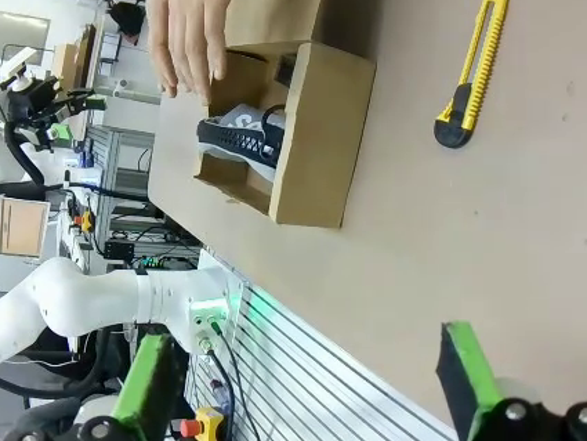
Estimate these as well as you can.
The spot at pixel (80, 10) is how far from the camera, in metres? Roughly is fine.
Roughly 5.12 m.

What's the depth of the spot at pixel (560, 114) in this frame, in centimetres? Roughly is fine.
32 cm.

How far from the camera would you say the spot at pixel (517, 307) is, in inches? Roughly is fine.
About 14 in from the camera.

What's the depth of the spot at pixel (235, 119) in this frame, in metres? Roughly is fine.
Depth: 0.64 m.

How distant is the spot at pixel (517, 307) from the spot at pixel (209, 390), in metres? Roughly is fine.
Close to 0.88 m.

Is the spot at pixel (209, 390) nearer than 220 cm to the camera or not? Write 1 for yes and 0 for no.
1

